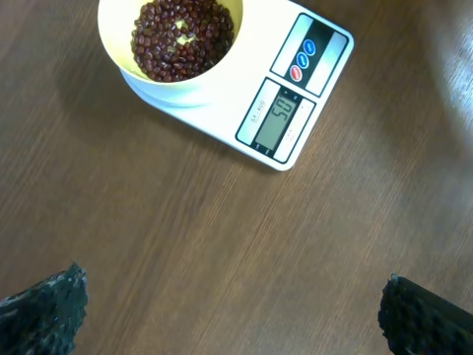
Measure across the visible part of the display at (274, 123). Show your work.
True size ≈ 5.0 cm
Opposite edges: (263, 145), (287, 99)
Size in pixels = √((287 − 263)² + (145 − 99)²) = 52 px
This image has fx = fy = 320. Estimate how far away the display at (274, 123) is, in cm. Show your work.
Depth = focal length × true size ÷ size in pixels = 320 × 5.0 ÷ 52 = 30.8 cm
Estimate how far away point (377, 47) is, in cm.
32.5
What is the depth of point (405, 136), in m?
0.32
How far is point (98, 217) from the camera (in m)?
0.33
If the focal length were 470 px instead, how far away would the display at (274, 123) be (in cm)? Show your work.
Depth = focal length × true size ÷ size in pixels = 470 × 5.0 ÷ 52 = 45.2 cm
